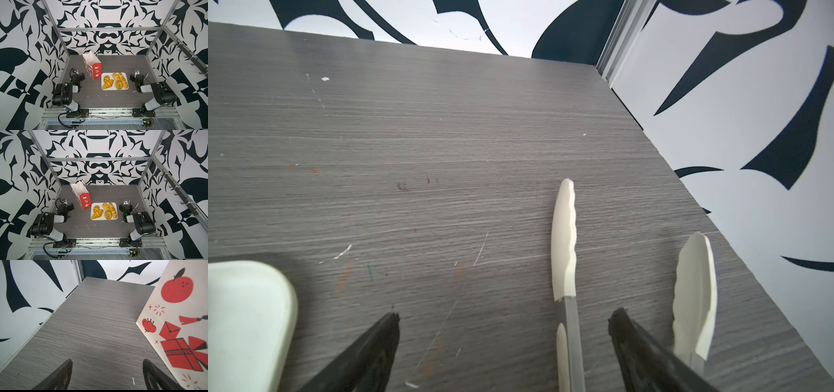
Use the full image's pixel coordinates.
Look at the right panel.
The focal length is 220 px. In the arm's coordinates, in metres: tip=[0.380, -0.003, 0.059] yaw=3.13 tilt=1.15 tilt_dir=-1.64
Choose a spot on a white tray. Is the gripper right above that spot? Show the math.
White tray: pixel (248, 306)
Where the gripper would land: (495, 342)
Offset right in the picture: about -0.134 m
Offset up in the picture: about 0.012 m
Picture right, in the arm's axes = (cos(yaw), sin(yaw)) = (cos(3.13), sin(3.13)) = (-1.000, 0.012)
Picture up, in the arm's axes = (-sin(yaw), cos(yaw)) = (-0.012, -1.000)
Move = offset right * picture right + offset up * picture up = -0.134 * (-1.000, 0.012) + 0.012 * (-0.012, -1.000) = (0.134, -0.014) m
New position = tip + move = (0.380, -0.003) + (0.134, -0.014) = (0.514, -0.017) m
Length of the move = sqrt(0.134^2 + (-0.014)^2) = 0.135 m
Lined up (within 0.02 m)? 0.135 >= 0.02, so no
